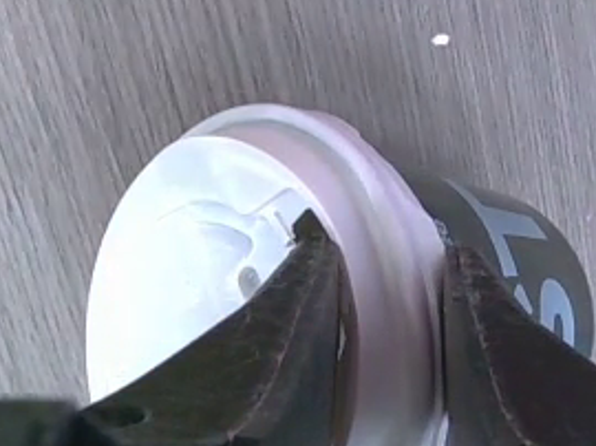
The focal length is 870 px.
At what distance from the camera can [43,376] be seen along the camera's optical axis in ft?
0.824

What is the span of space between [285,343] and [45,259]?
6.21 inches

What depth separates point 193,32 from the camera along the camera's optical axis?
0.776 feet

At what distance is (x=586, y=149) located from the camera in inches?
10.88

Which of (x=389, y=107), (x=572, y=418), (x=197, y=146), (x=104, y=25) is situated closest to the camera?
(x=572, y=418)

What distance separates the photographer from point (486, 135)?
266 mm

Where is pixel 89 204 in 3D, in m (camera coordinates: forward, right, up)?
(0.242, -0.056, 0.005)

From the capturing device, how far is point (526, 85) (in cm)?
26.5

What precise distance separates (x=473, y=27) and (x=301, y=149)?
126 mm

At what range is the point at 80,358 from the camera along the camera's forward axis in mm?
253

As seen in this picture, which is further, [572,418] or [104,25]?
[104,25]

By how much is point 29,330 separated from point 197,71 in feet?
0.274

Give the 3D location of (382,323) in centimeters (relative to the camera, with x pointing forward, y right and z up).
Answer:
(13.6, 1.4, -1.6)

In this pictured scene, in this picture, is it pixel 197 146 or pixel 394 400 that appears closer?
pixel 394 400

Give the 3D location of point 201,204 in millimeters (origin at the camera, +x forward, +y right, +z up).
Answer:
(165, -17, 4)

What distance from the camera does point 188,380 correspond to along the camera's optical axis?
0.293 ft

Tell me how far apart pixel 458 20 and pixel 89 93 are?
0.108 meters

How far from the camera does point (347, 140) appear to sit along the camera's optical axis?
15.2cm

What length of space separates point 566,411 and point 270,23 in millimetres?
183

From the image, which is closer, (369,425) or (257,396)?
(257,396)

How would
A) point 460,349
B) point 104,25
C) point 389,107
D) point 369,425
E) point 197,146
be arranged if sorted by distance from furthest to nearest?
point 389,107 > point 104,25 > point 197,146 > point 369,425 > point 460,349

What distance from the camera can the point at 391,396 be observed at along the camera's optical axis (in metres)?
0.136
